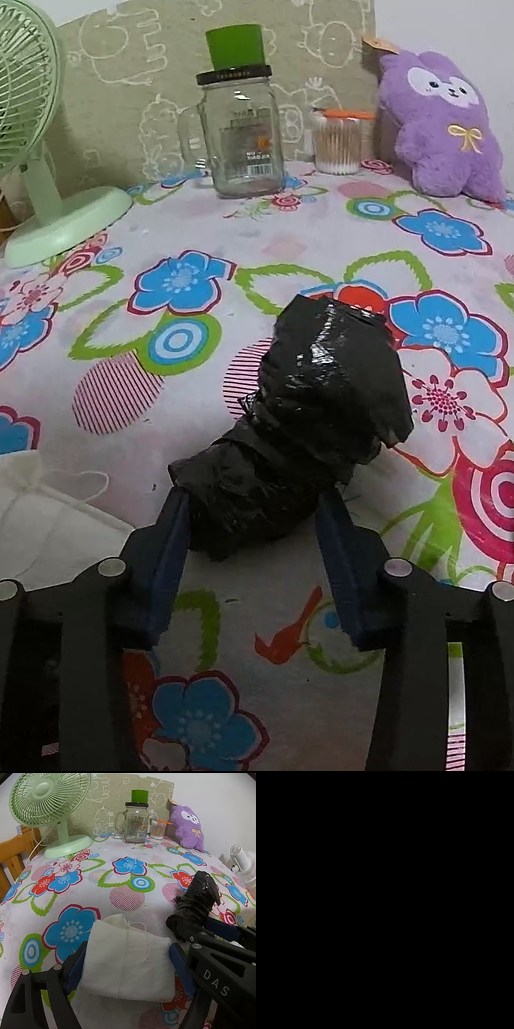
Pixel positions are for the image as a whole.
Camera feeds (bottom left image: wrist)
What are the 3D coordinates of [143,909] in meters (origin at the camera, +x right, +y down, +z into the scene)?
(0.022, 0.012, 0.168)

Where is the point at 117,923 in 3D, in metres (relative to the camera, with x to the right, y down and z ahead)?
(-0.010, 0.021, 0.115)

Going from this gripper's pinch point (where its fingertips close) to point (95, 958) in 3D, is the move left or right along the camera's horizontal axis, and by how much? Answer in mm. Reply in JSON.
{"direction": "left", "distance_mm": 27}

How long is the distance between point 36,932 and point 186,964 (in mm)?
180

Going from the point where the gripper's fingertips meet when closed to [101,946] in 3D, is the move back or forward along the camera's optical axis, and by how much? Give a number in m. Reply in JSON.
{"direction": "back", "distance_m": 0.035}

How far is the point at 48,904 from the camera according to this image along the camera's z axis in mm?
169

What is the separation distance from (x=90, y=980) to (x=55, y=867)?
27.8 cm

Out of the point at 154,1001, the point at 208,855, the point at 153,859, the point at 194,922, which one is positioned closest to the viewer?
the point at 154,1001

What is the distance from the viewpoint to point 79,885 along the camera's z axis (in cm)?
20.2

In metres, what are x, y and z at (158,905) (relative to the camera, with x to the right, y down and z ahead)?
(0.046, 0.006, 0.175)

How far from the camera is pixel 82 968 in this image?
76 mm

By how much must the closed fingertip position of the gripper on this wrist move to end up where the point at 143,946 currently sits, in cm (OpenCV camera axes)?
(1.2, -0.6, -2.9)

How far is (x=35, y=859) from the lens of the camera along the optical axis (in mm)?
308

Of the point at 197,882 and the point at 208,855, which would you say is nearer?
the point at 197,882

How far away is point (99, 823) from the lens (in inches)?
16.08

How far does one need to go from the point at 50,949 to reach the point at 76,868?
0.593 ft

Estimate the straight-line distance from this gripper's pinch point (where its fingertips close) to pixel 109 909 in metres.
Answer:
0.058

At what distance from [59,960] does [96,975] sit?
0.066 metres

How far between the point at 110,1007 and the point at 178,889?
20.5cm

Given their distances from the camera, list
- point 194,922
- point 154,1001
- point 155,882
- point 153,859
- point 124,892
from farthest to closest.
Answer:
1. point 153,859
2. point 155,882
3. point 124,892
4. point 194,922
5. point 154,1001

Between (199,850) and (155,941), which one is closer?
(155,941)

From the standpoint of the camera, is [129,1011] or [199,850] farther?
[199,850]

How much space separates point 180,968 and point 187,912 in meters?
0.079

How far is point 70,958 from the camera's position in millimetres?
75

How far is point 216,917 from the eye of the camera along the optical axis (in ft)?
0.534

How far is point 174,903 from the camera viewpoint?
7.08 inches

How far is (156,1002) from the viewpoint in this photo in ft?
0.279
